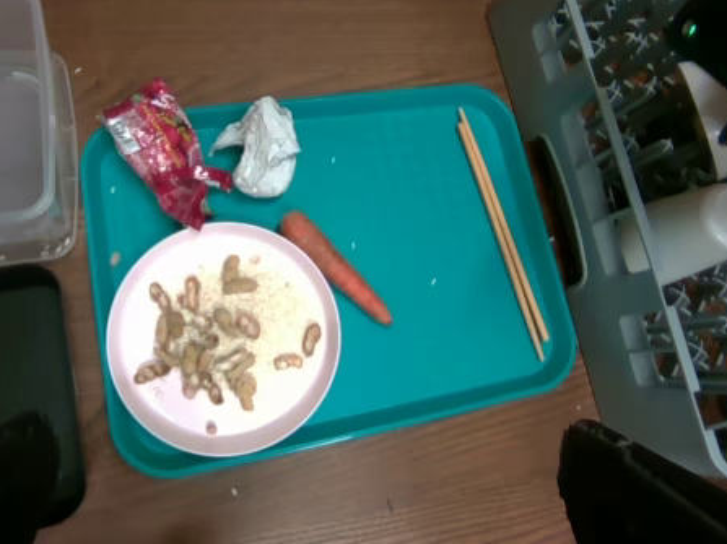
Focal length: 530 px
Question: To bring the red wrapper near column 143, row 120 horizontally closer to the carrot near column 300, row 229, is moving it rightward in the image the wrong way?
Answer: no

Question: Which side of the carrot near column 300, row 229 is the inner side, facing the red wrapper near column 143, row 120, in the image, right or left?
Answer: left

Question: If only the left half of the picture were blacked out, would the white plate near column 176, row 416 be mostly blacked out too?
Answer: yes

